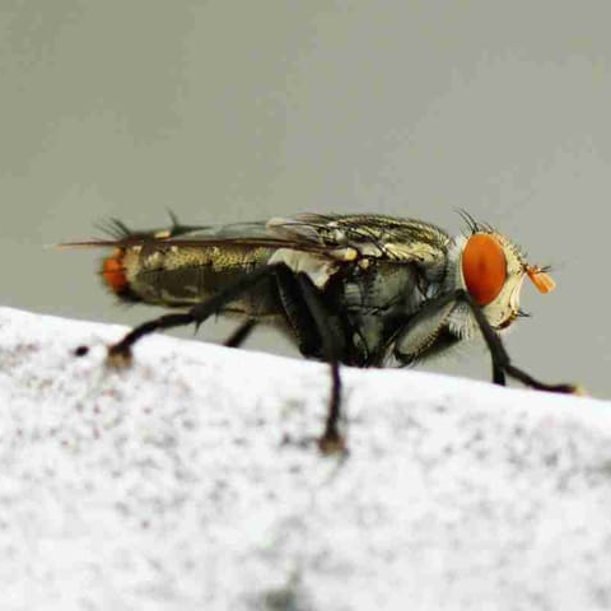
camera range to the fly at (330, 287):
0.05m.
